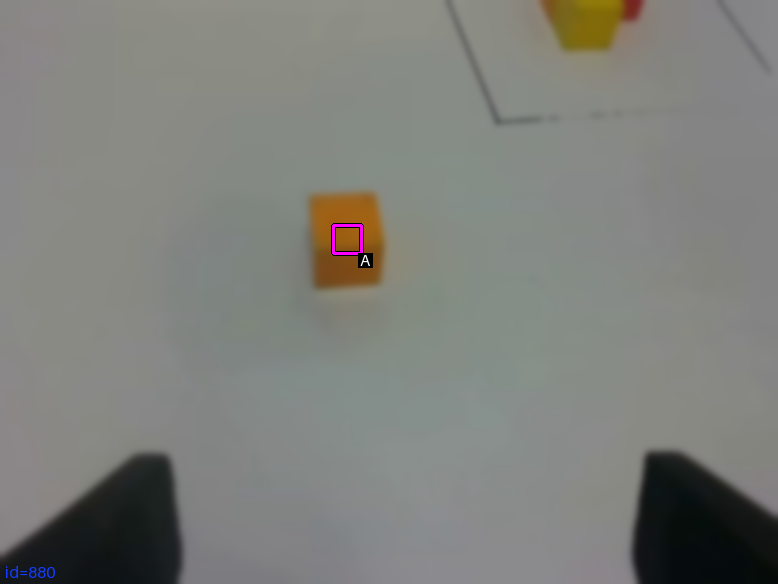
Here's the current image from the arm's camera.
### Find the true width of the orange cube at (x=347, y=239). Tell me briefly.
The estimated width of the orange cube at (x=347, y=239) is 4.0cm.

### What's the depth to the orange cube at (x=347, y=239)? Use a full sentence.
The camera's distance to the orange cube at (x=347, y=239) comes out to 40.9cm.

